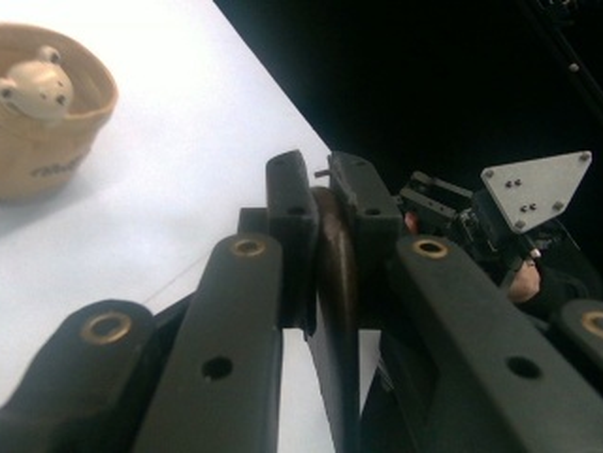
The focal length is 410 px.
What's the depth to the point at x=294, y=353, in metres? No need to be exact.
About 0.35 metres from the camera.

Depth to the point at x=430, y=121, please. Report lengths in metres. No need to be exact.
About 1.16 metres from the camera.

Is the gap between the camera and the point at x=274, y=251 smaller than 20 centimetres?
yes

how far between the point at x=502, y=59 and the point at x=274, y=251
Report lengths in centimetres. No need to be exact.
approx 118 centimetres

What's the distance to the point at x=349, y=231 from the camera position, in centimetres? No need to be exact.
About 9 centimetres from the camera.

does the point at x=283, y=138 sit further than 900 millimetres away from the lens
no

